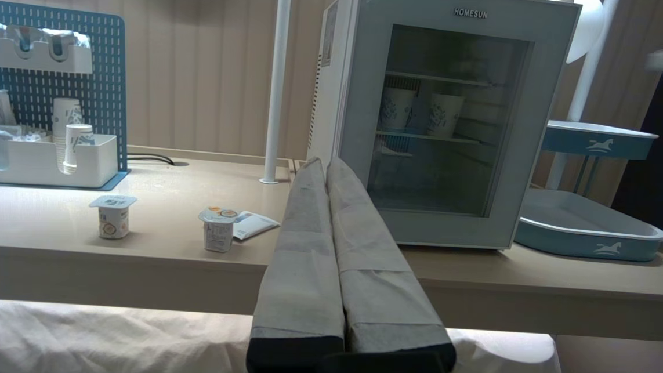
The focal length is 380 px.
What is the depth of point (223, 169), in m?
1.167
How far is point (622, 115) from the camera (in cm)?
131.7
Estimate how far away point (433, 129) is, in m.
0.707
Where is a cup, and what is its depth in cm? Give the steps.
Pixel: (445, 104)
Endpoints: (442, 137), (448, 95)
Size in the image = sqrt((448 - 442)**2 + (137 - 95)**2) = 42 px
Physical size ~ 7.8 cm
Distance = focal length * physical size / size in the image = 380 * 7.8 / 42 = 70.6 cm
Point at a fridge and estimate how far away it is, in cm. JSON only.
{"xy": [442, 55], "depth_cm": 66.5}
